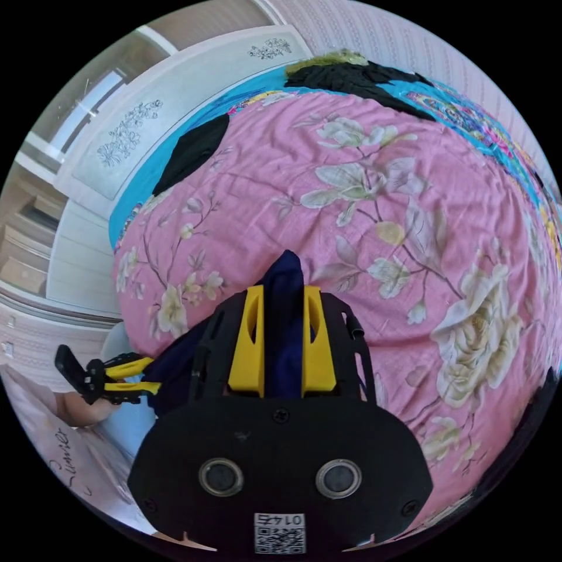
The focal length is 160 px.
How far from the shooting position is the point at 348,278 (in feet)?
0.495

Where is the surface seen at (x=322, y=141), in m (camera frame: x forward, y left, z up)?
(0.192, -0.068, 0.223)

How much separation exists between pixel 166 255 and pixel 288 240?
0.701ft

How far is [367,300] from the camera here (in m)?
0.141

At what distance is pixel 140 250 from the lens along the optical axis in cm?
28.7

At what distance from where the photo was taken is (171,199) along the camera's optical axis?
0.295 metres

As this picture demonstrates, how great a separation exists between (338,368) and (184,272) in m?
0.232

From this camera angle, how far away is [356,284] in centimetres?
14.7

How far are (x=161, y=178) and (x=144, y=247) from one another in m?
0.258

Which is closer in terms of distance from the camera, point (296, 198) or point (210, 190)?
point (296, 198)

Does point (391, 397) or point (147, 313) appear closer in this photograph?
point (391, 397)

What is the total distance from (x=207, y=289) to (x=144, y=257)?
0.212 meters

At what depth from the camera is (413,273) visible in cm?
13.2

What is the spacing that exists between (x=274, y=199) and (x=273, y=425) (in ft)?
0.725

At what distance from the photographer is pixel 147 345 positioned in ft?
0.750

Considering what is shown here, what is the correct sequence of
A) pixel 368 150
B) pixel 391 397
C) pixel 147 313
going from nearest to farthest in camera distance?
pixel 391 397 → pixel 368 150 → pixel 147 313

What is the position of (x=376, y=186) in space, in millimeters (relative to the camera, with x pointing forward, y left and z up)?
(156, -116, 118)

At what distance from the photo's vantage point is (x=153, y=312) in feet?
0.761

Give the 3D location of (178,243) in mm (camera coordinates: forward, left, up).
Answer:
(235, 164, 68)

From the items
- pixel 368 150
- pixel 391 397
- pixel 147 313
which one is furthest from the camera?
pixel 147 313

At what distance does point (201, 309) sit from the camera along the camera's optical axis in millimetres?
196

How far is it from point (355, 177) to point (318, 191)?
0.052 m

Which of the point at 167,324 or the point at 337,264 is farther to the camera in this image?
the point at 167,324
